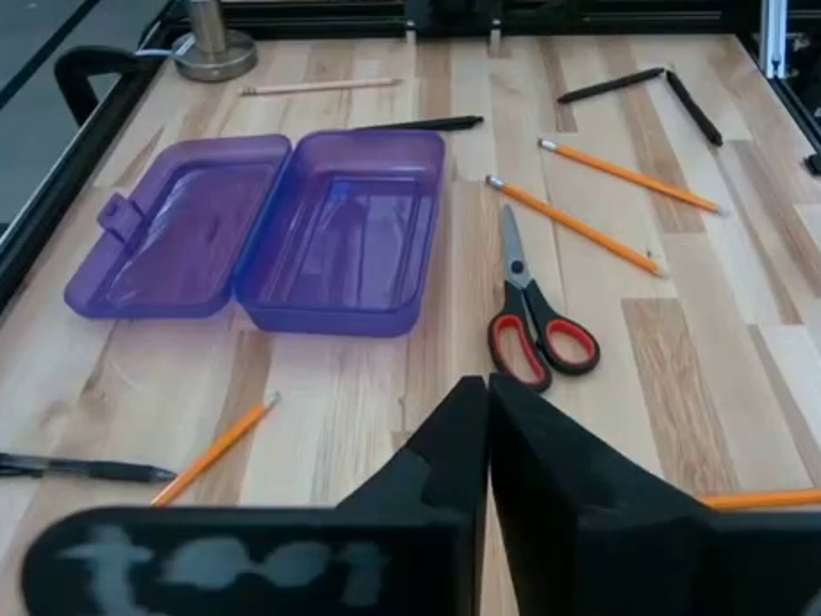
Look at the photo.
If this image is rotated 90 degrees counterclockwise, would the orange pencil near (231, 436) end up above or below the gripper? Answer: below
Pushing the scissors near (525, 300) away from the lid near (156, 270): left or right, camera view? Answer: right
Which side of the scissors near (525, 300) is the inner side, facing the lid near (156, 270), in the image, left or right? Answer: left
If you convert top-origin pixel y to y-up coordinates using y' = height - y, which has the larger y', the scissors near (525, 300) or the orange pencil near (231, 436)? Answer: the scissors
